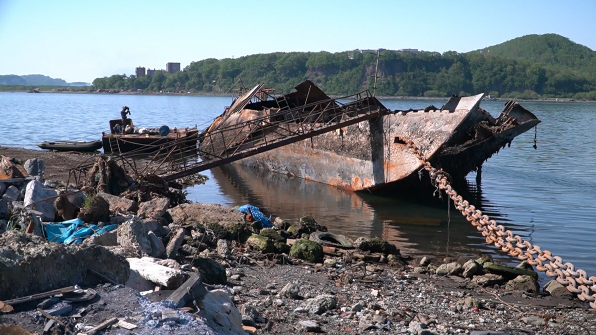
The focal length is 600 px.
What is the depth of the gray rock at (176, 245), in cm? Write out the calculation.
Endpoints: (181, 227), (169, 258)
Physical span ≈ 43.2 cm
Apparent span = √((181 - 169)² + (258 - 227)²) = 33 px
Distance = focal length · physical span / apparent span = 600 · 43.2 / 33 = 785.5 cm
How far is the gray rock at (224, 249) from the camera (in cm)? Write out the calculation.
Endpoints: (223, 239), (223, 257)
Physical span ≈ 27.1 cm
Apparent span = 257 - 239 = 18 px
Distance = focal length · physical span / apparent span = 600 · 27.1 / 18 = 903.3 cm
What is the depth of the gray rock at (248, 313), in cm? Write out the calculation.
Endpoints: (249, 304), (249, 325)
Physical span ≈ 21.8 cm
Apparent span = 325 - 304 = 21 px
Distance = focal length · physical span / apparent span = 600 · 21.8 / 21 = 622.9 cm
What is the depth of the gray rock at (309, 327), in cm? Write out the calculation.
Endpoints: (298, 325), (320, 326)
Physical span ≈ 22.5 cm
Apparent span = √((320 - 298)² + (326 - 325)²) = 22 px
Distance = focal length · physical span / apparent span = 600 · 22.5 / 22 = 613.6 cm
